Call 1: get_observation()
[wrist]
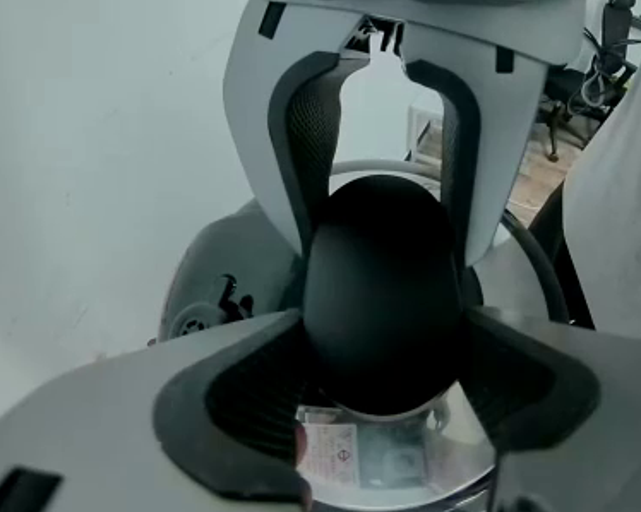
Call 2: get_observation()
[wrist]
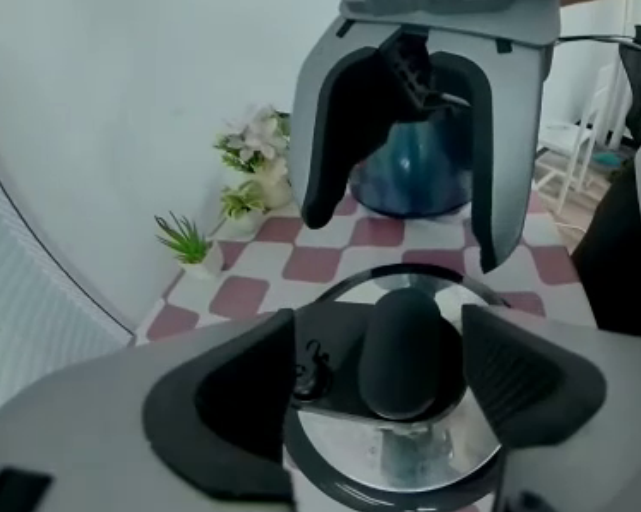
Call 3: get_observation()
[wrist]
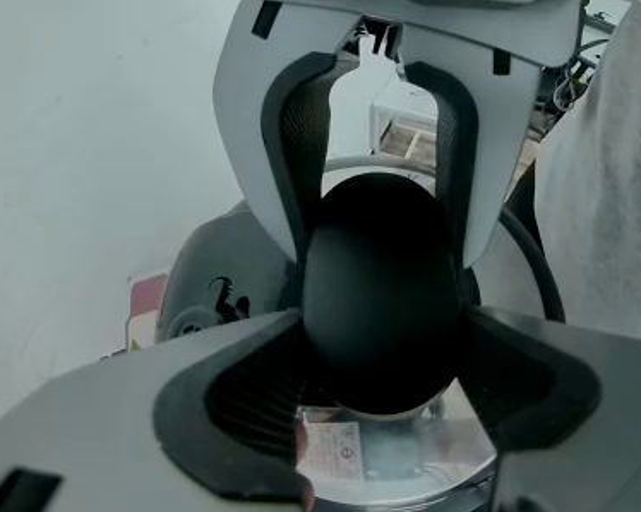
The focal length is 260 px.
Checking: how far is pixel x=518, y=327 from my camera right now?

63 millimetres

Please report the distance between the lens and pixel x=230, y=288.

145 millimetres

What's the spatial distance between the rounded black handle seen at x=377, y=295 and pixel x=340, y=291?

13 millimetres

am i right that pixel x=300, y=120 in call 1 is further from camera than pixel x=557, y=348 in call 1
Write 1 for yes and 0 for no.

1

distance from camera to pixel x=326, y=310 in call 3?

92 millimetres

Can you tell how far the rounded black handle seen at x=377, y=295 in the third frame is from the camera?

91 millimetres

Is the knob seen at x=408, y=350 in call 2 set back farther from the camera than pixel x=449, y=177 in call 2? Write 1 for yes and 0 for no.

0

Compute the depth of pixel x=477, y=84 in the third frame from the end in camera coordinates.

71 millimetres

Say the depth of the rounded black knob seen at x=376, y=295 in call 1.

89 millimetres

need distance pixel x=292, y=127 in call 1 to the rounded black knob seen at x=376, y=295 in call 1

76 millimetres

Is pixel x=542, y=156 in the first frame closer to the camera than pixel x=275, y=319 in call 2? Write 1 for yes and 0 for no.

0

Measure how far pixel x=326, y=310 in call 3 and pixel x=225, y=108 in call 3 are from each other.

91 millimetres

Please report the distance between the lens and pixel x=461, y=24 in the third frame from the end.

56 millimetres

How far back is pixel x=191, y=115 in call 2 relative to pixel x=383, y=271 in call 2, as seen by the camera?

278 millimetres

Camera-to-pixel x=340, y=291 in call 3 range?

94 millimetres

